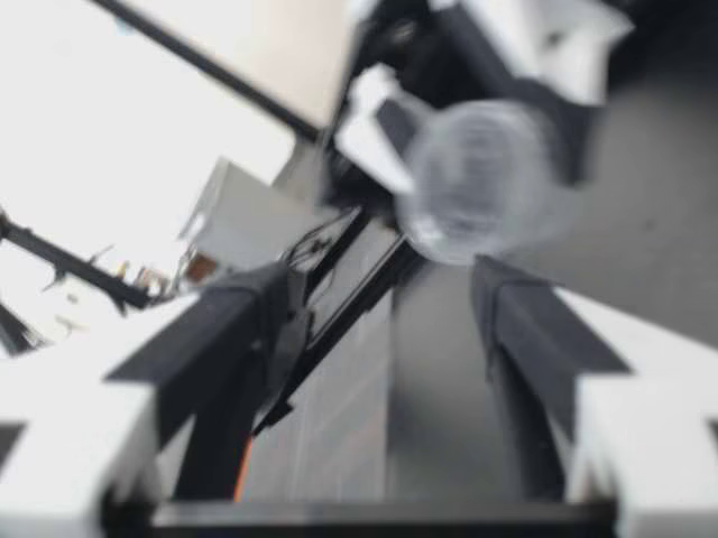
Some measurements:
- distance camera the point at (459, 341)
(Unit: m)
- approximately 0.52 m
- Of the point at (209, 123) and the point at (329, 38), which has the smaller depth?
- the point at (329, 38)
- Tell me the distance from the camera to the point at (26, 210). (Unit: m)
- approximately 4.15 m
- Distance of the point at (126, 86) from the lens? (Unit: m)
- approximately 3.87 m
- Is the point at (39, 87) in excess of 7 m from the lens? Reply YES or NO.
- NO
